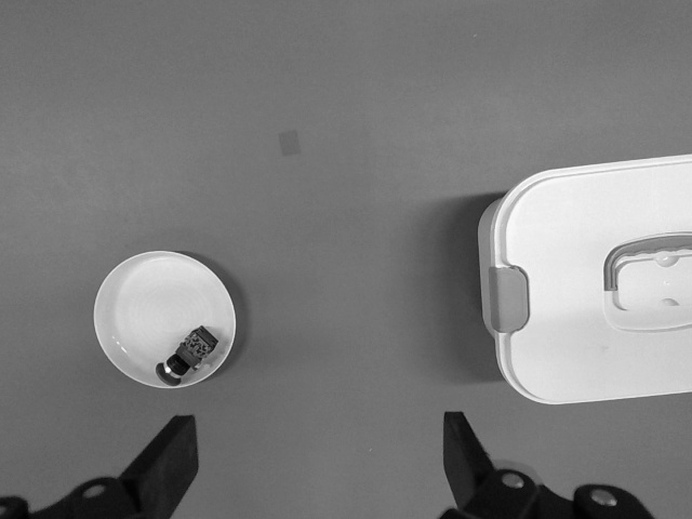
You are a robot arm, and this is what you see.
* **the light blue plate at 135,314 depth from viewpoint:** 56 cm
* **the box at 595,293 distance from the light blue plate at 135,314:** 55 cm
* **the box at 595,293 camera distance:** 40 cm
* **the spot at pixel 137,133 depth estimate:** 53 cm
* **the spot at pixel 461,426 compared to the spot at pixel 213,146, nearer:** the spot at pixel 461,426
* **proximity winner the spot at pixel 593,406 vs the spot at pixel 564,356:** the spot at pixel 564,356
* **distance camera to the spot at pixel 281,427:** 59 cm
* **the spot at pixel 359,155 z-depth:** 54 cm
